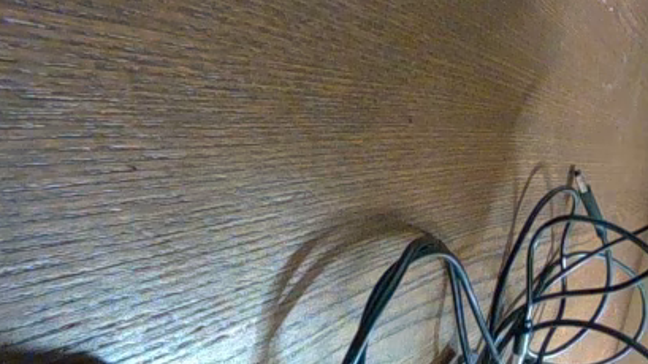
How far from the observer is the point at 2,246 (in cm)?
8.1

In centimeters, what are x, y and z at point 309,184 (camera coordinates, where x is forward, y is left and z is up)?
(13.0, 0.3, -0.1)

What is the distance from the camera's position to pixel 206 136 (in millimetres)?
105

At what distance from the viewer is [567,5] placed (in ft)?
0.820

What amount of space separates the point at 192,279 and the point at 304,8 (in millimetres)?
63

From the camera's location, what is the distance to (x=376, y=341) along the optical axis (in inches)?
6.72

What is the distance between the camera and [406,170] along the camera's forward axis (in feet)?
0.535

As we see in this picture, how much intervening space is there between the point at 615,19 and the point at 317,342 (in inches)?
12.23

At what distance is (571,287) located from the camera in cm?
38.9

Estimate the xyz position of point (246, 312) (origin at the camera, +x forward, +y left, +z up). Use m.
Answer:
(0.122, 0.018, -0.031)

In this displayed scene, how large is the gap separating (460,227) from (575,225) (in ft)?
0.663

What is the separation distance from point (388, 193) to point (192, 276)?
0.231ft

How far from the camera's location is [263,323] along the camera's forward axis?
0.417 feet

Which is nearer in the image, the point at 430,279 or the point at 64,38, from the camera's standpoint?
the point at 64,38

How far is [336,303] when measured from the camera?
0.489 ft

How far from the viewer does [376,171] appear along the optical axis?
151 mm

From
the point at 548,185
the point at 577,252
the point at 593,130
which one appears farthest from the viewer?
the point at 577,252

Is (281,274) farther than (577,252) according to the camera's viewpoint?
No

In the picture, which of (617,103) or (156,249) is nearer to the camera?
(156,249)

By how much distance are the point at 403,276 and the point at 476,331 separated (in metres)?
0.089

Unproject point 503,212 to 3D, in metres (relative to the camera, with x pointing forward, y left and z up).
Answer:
(0.239, -0.086, -0.015)

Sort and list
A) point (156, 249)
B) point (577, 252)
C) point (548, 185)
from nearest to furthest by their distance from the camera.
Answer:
point (156, 249)
point (548, 185)
point (577, 252)

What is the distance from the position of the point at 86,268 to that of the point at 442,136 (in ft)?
0.401
